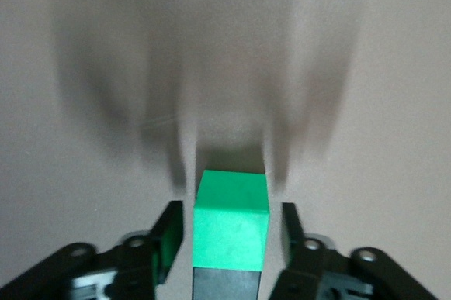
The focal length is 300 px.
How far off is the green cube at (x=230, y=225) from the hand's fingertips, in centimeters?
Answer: 3.5 cm
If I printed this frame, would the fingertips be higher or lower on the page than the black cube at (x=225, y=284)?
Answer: higher
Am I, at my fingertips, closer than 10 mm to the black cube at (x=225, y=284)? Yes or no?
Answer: no
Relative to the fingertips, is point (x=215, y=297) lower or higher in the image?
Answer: lower
